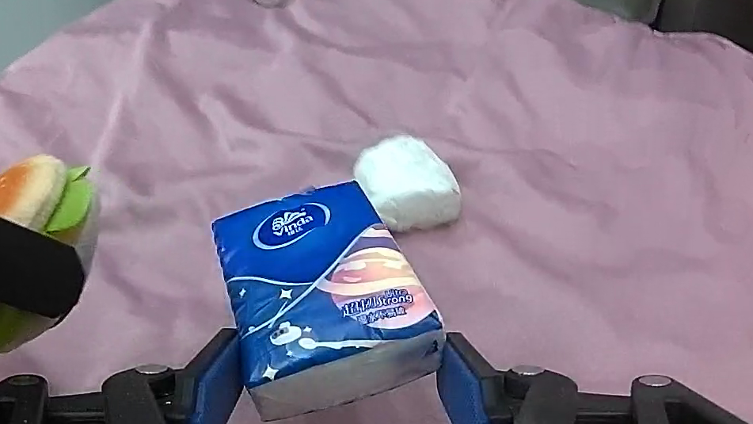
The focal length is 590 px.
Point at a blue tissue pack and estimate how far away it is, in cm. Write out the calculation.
Position in the image: (335, 319)
Edges: (236, 322), (413, 272)
Size in pixels = sqrt((413 - 236)**2 + (322 - 272)**2) = 184 px
Actual size ~ 4.4 cm
Distance from the camera = focal length * actual size / size in pixels = 590 * 4.4 / 184 = 14.1 cm
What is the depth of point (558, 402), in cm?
8.5
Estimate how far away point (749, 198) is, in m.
0.248
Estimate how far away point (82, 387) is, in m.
0.226
